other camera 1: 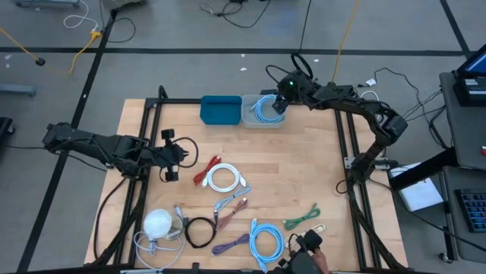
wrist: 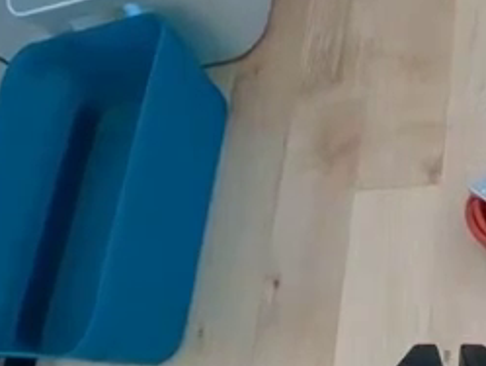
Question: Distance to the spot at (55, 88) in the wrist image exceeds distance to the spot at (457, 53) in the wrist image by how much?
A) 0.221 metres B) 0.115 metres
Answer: B) 0.115 metres

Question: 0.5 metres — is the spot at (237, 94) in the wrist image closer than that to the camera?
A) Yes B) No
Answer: A) Yes

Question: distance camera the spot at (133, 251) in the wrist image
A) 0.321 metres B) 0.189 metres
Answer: A) 0.321 metres

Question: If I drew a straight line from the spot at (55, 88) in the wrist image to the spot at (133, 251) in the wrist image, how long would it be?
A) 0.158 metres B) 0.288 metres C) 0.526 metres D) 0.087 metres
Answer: A) 0.158 metres

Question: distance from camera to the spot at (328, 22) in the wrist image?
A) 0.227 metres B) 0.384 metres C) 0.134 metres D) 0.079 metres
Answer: B) 0.384 metres

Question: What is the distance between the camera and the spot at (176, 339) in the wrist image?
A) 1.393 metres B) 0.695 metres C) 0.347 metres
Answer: C) 0.347 metres

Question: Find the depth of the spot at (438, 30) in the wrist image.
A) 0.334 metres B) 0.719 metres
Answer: A) 0.334 metres

